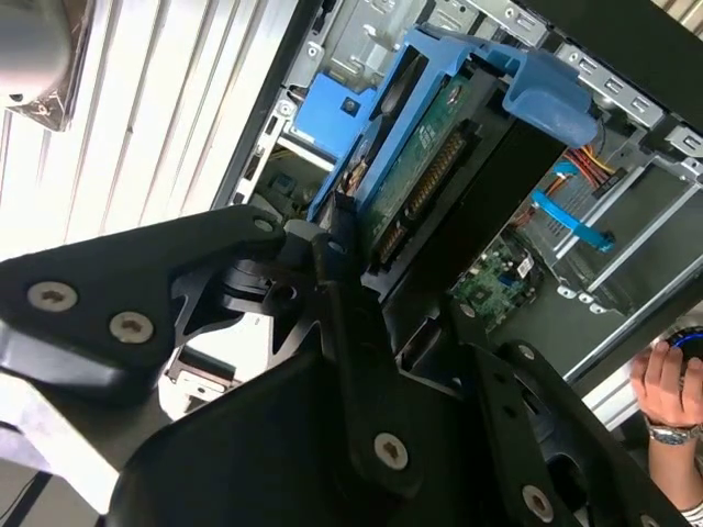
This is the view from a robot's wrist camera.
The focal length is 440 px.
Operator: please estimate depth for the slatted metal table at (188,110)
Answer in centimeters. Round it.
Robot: 45 centimetres
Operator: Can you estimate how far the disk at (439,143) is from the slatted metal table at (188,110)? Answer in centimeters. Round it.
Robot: 40 centimetres
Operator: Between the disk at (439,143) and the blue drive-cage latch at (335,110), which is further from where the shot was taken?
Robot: the blue drive-cage latch
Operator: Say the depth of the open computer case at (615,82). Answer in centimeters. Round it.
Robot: 26 centimetres
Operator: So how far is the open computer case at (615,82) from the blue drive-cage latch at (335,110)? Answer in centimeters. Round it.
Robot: 17 centimetres
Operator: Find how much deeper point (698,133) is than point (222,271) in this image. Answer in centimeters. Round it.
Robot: 17 centimetres
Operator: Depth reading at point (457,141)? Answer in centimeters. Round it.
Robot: 11 centimetres
